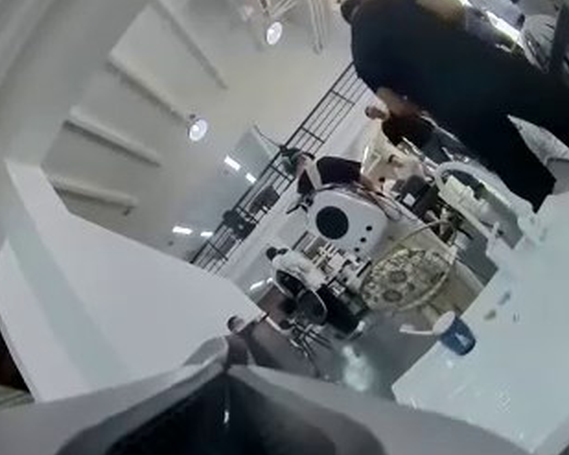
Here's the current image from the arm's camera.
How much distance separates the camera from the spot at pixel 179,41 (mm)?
About 5105 mm from the camera.
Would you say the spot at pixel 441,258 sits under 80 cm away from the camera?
No.
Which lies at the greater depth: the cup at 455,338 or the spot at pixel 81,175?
The spot at pixel 81,175 is more distant.
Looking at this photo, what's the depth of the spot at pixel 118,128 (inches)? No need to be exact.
Somewhere near 211 in.
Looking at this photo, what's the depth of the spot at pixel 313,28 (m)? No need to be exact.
I'd say 6.26 m.
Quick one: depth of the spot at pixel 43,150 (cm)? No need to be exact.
Maybe 113 cm.
